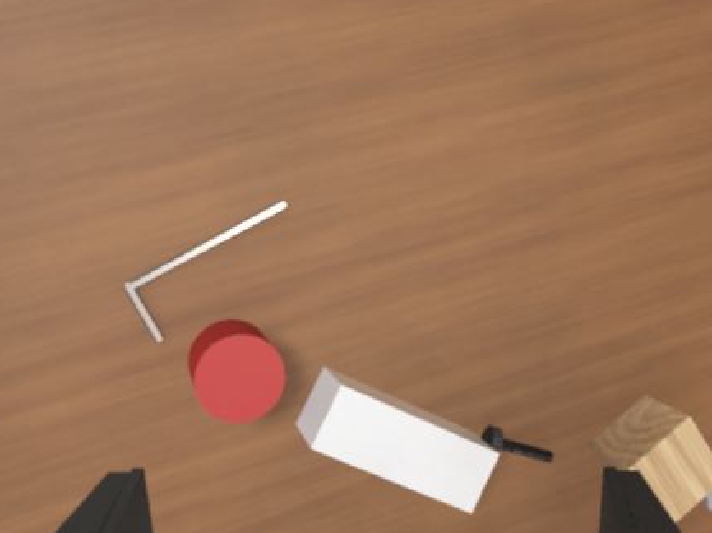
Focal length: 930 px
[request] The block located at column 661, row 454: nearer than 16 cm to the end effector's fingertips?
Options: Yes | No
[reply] No
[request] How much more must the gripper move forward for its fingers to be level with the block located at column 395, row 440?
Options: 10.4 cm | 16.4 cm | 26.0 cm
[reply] 16.4 cm
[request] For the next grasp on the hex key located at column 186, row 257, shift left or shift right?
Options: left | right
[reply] left
